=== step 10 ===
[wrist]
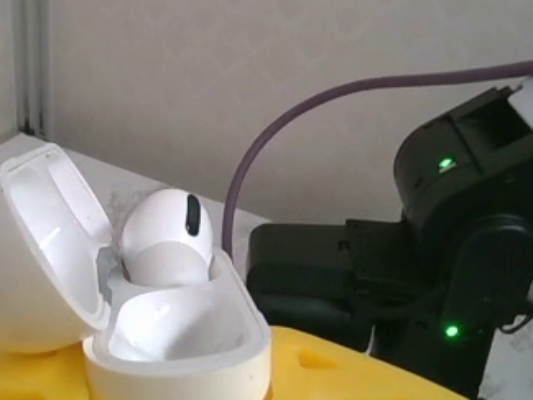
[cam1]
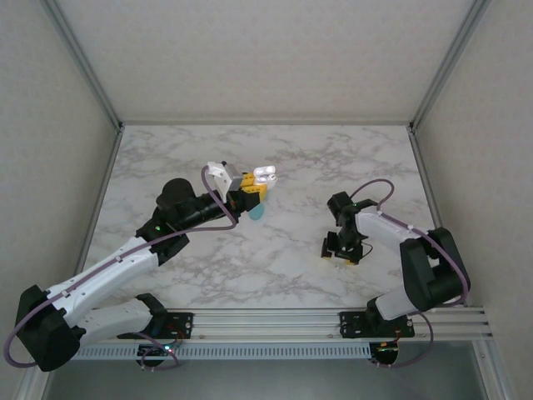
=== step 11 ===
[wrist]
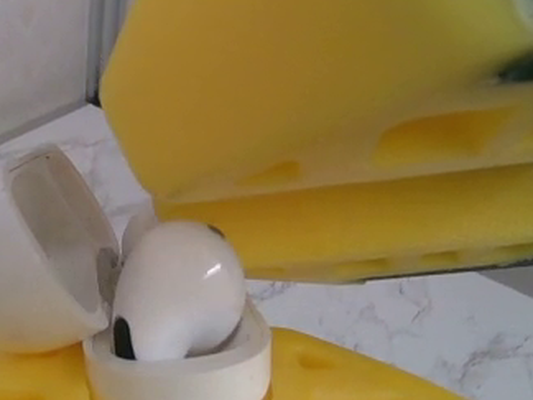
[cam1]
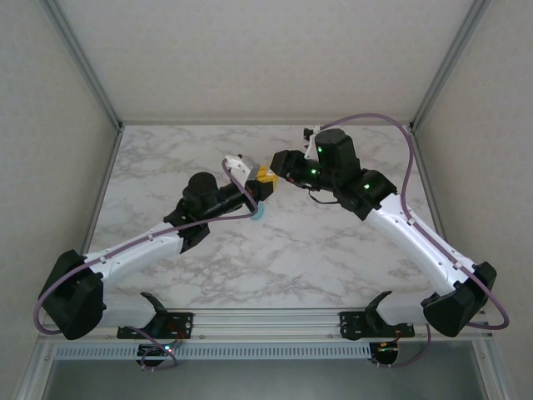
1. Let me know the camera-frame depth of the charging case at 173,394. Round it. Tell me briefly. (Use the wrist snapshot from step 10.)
The depth is 3 inches.
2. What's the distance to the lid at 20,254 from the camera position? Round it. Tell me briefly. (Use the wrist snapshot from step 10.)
Close to 3 inches.
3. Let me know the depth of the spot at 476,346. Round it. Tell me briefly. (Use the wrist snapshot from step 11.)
Roughly 22 inches from the viewpoint.
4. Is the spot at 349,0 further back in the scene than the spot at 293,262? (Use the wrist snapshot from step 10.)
Yes.
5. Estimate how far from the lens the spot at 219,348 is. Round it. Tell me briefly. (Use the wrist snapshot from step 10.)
3 inches, roughly.
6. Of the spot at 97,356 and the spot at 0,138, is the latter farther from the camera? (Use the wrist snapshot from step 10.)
Yes.
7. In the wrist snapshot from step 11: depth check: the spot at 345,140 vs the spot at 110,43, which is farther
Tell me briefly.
The spot at 110,43, by depth.
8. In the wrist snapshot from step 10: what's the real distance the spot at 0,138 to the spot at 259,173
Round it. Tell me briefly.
I'd say 14 inches.
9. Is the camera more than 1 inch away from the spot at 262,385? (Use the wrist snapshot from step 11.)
Yes.
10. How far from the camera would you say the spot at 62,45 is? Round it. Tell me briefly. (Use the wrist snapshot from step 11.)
30 inches.
